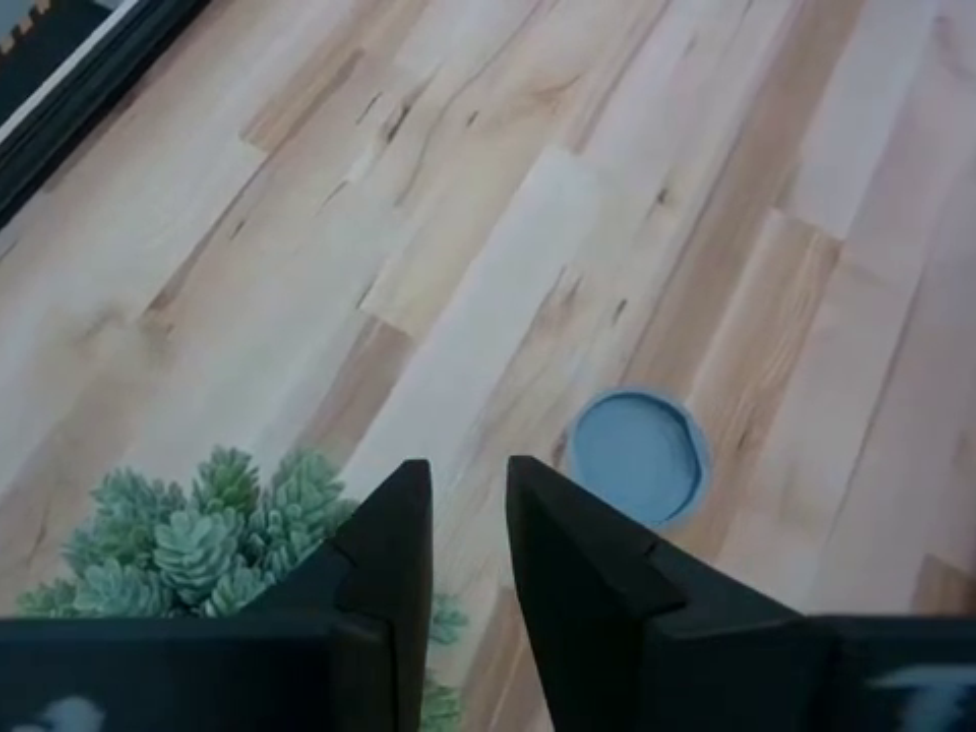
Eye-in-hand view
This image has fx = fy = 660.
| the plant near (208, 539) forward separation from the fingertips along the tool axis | 5.4 cm. |
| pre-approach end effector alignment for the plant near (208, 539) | Left: 6.4 cm / down: 4.7 cm. |
